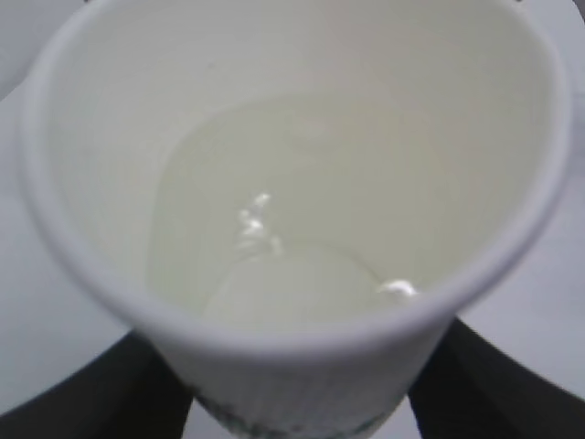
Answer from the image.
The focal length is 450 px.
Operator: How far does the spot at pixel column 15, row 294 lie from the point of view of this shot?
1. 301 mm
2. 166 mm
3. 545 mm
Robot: 1.
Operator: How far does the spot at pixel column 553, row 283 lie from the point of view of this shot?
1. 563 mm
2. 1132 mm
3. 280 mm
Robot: 3.
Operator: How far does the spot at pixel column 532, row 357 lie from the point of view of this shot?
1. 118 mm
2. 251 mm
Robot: 2.
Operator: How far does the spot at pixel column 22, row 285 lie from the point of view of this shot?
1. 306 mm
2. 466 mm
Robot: 1.
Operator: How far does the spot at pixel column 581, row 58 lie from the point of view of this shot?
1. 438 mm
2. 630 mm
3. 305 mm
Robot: 1.
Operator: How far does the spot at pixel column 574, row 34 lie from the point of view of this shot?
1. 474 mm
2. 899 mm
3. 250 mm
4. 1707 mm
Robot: 1.
